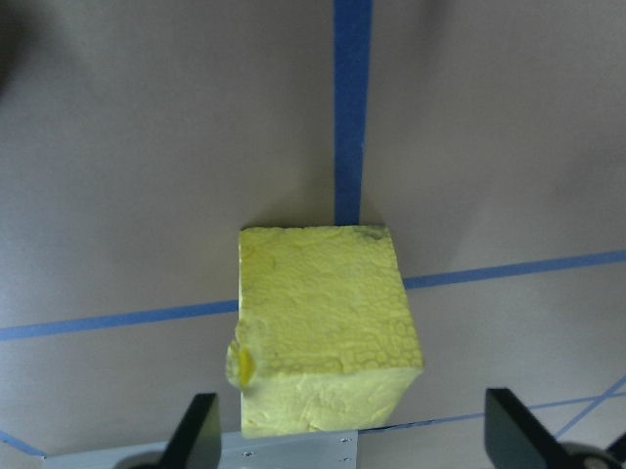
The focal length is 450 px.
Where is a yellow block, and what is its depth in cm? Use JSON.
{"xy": [325, 357], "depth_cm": 13.9}
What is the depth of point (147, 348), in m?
0.24
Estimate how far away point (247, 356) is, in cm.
13.7
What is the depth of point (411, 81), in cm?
13.5
